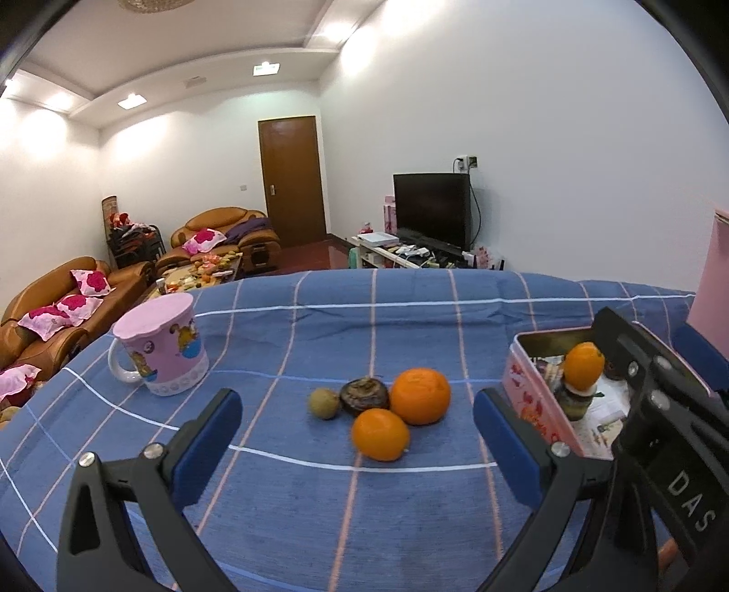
1. Need to know the nearer one: the point at [473, 109] or the point at [536, 135].
The point at [536, 135].
2. What's the distance from my viewpoint to the point at [340, 139]? Measure in m.
About 3.113m.
3. The point at [235, 336] — depth? Measure in m.
About 0.322m.
4. I'm wondering how far the point at [340, 139] is from the point at [536, 135]. Measure in m.
About 2.810m.
5. Find which of the point at [297, 177] and the point at [508, 441] lies farther from the camera.
The point at [297, 177].
6. Checking: how far is the point at [524, 188] from my camera right now? Measure in m.
About 1.107m.
